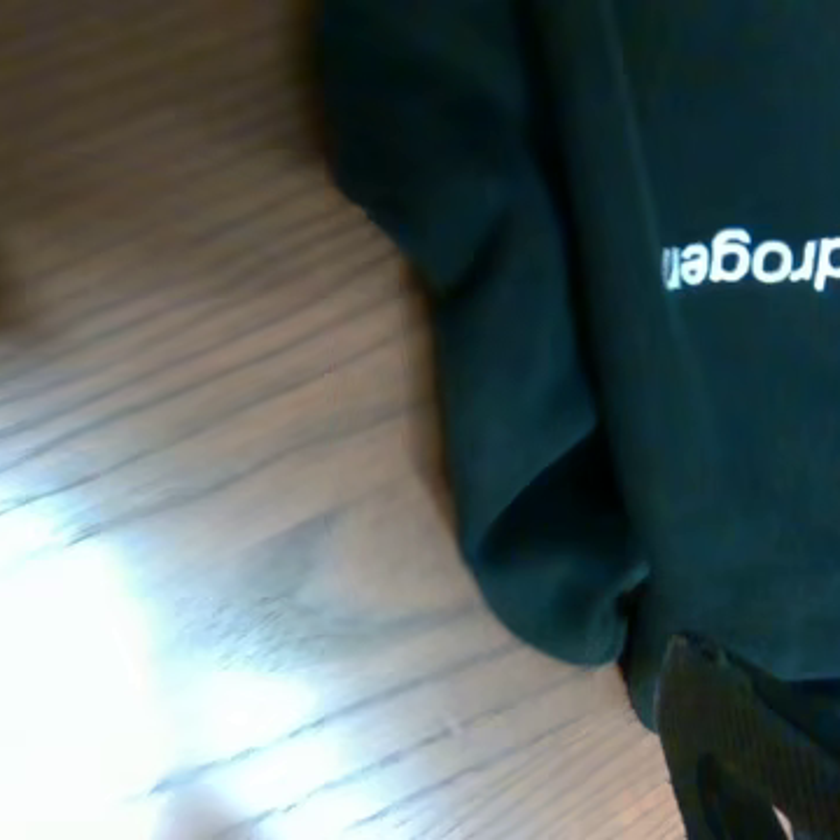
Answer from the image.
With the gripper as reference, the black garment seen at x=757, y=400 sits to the right.
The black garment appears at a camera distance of 172 mm.
